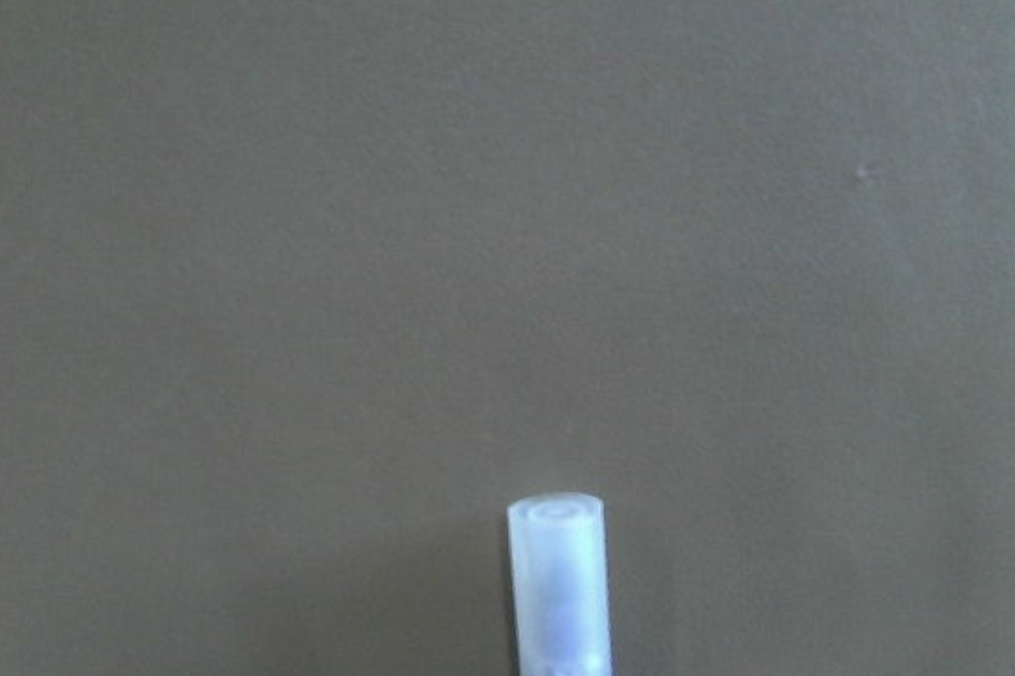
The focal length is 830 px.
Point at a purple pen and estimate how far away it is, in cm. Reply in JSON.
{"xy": [556, 529], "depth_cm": 13.3}
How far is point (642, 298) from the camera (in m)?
0.138
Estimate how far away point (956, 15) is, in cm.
13.3
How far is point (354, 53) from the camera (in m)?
0.127
